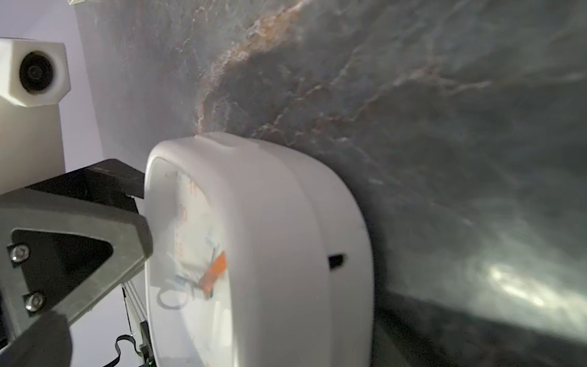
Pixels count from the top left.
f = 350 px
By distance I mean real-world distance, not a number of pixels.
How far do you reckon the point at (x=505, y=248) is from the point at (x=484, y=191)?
1.0 centimetres.
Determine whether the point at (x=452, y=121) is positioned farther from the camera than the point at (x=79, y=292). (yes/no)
No.
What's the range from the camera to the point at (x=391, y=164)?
9.1 centimetres.
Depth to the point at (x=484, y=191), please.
7.7 centimetres.
